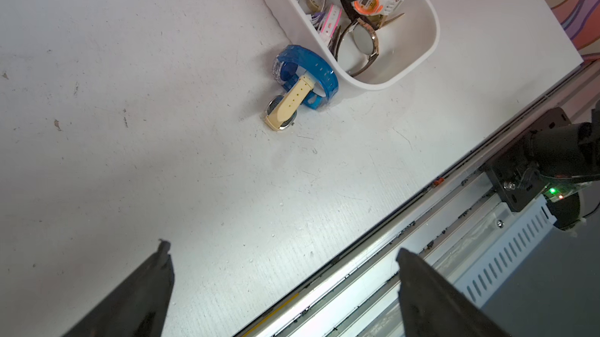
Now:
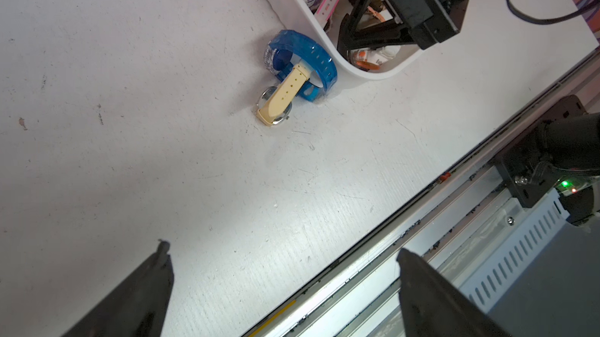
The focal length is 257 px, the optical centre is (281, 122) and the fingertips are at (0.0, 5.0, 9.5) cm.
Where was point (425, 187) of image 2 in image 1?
[420, 191]
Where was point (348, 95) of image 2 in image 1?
[348, 104]
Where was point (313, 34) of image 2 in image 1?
[316, 49]
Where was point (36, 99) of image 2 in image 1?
[69, 103]
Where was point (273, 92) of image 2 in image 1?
[280, 100]
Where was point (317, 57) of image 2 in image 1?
[320, 70]
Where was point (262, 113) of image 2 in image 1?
[270, 119]
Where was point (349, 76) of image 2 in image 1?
[349, 87]
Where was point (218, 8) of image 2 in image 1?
[231, 25]
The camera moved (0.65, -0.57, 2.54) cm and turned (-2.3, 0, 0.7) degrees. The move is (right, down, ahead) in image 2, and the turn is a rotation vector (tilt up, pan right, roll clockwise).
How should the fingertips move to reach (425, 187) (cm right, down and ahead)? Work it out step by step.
Same point in image 1: (420, 191)
Lens distortion: small
Without the rotation = (420, 191) rotated by (2.3, 0, -0.7) degrees = (419, 178)
Shift in y = 178 - 187 = -9 px, too small to triangulate
Estimated depth ≈ 30.1 cm
Right of the camera ≈ 16.9 cm
Down from the camera ≈ 7.1 cm
Offset = (right, down, depth) - fingertips = (16.9, 7.1, 30.1) - (0.0, 5.0, 9.5) = (16.9, 2.1, 20.6) cm
Between the fingers? no
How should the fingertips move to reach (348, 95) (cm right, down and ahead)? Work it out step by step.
Same point in image 1: (348, 104)
Lens distortion: small
Without the rotation = (348, 104) rotated by (2.3, 0, -0.7) degrees = (348, 93)
Shift in y = 93 - 95 = -2 px, too small to triangulate
Estimated depth ≈ 29.6 cm
Right of the camera = (x - centre x) × depth / focal length = (348 - 281) × 29.6 / 257 = 7.7 cm
Down from the camera = (y - centre y) × depth / focal length = (95 - 122) × 29.6 / 257 = -3.1 cm
Offset = (right, down, depth) - fingertips = (7.7, -3.1, 29.6) - (0.0, 5.0, 9.5) = (7.7, -8.1, 20.1) cm
Between the fingers? no
